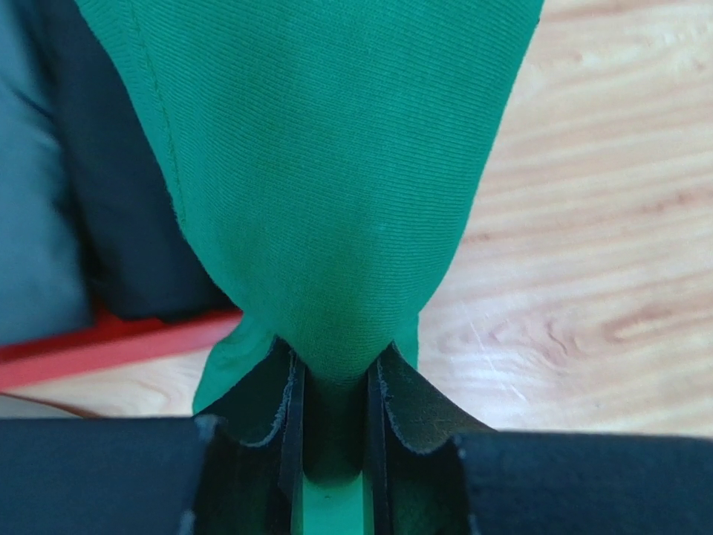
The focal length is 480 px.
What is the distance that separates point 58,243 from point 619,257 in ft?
1.236

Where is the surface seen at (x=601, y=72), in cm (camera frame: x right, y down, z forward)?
(17.5, -13.9, 34.9)

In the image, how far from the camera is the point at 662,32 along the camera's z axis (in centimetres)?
35.2

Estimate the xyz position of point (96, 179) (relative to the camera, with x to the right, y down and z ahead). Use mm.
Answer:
(-156, -53, 284)

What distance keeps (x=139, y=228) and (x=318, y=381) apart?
0.735ft

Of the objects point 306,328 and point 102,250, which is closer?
point 306,328

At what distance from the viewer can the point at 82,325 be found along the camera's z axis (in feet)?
0.981

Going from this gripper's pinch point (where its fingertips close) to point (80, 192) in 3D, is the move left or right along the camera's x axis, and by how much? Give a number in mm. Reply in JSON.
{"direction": "left", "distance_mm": 165}

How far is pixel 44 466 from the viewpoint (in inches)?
1.20

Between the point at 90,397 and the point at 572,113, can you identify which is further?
the point at 572,113

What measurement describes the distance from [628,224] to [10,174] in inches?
16.26

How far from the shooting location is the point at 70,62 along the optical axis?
0.279m

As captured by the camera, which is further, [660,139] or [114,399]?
[660,139]

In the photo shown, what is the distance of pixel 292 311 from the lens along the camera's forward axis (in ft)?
0.321

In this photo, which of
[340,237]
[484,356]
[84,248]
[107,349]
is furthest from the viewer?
[484,356]

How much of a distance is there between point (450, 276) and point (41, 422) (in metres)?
0.316

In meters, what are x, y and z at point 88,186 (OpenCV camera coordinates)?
(-0.163, -0.049, 0.287)

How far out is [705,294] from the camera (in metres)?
0.348

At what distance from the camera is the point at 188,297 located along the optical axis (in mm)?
286

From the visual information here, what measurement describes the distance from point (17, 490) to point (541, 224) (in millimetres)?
350

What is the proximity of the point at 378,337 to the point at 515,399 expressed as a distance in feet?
0.886

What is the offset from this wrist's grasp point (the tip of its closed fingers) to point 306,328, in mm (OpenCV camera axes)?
(-5, -8, -50)

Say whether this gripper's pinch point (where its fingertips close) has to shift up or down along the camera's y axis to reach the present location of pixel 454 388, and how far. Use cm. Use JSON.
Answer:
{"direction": "down", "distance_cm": 6.3}

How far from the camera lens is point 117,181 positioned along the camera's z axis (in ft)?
0.930

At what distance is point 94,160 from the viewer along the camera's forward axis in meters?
0.283

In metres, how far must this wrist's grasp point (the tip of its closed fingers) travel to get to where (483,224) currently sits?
0.218

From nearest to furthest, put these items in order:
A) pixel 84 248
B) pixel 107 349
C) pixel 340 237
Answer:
pixel 340 237 → pixel 107 349 → pixel 84 248
